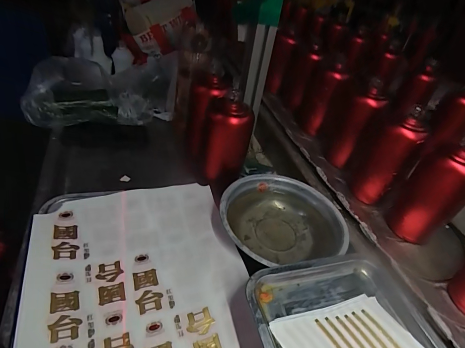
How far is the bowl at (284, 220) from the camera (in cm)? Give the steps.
Endpoints: (221, 220), (345, 220)
Actual size ≈ 20.4 cm
Size in pixels = 345 - 221 = 124 px
Focal length ≈ 300 px
Depth = focal length · actual size / size in pixels = 300 · 20.4 / 124 = 49.4 cm
